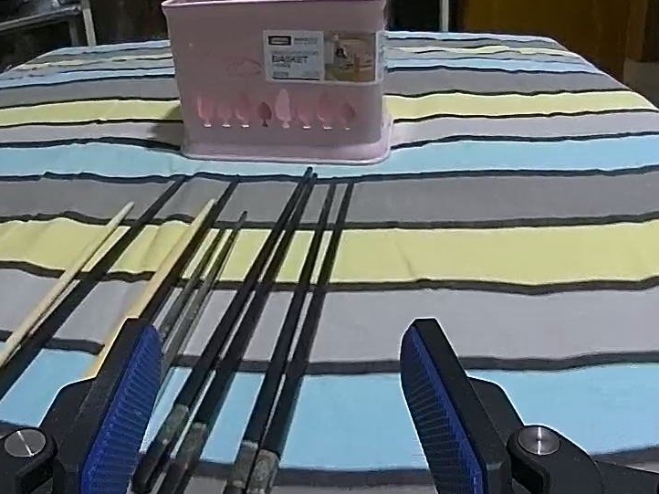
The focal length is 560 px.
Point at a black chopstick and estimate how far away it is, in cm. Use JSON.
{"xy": [262, 475], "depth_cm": 16.9}
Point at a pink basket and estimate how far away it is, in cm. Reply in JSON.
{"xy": [272, 30], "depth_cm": 33.9}
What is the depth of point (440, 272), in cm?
26.0
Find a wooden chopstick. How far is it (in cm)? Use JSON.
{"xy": [54, 294], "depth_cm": 26.6}
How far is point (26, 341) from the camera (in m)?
0.236
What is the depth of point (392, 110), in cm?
44.0
